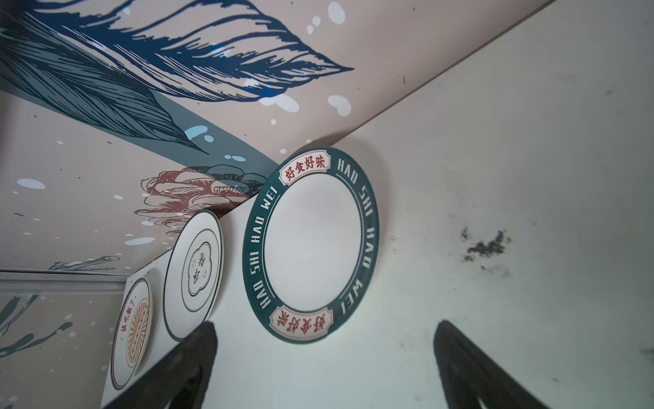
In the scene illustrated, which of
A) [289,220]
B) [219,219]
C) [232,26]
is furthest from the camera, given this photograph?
[219,219]

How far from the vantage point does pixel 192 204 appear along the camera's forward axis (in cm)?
37.0

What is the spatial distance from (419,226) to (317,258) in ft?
0.337

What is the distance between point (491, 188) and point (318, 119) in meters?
0.172

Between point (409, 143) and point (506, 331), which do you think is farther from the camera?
point (409, 143)

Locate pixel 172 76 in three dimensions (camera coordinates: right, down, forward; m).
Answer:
(-0.133, -0.101, 0.198)

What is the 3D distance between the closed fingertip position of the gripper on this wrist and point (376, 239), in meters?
0.098

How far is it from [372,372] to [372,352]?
0.49 inches

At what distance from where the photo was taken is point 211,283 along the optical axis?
0.333 m

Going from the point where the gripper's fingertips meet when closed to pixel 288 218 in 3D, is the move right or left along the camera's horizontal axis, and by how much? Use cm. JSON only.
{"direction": "left", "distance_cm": 4.3}

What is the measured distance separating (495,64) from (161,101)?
288 mm

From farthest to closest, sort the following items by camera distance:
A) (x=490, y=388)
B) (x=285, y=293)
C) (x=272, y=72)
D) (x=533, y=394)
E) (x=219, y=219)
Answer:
(x=219, y=219) → (x=285, y=293) → (x=272, y=72) → (x=533, y=394) → (x=490, y=388)

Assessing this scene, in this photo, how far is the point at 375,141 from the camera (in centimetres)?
22.6

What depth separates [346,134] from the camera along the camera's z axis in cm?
27.3

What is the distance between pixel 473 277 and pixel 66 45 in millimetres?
328

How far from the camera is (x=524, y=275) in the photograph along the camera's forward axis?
0.136 meters

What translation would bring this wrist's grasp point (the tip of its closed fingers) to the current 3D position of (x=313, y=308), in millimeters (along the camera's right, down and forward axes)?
(-11, 45, 123)

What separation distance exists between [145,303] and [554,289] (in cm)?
61.2

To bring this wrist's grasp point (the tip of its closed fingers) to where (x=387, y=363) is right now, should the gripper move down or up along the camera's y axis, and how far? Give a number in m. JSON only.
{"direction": "down", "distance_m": 0.062}

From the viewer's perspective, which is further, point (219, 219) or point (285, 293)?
point (219, 219)

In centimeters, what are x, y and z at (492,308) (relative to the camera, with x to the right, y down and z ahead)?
(10.2, 6.2, 14.1)

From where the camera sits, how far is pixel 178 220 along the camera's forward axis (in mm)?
407

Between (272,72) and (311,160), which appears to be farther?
(311,160)

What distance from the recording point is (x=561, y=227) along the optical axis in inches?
5.17

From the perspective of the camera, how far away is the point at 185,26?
16.8 cm

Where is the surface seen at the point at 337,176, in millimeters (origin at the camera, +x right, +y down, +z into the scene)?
(11, -24, 232)

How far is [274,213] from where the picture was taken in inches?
11.15
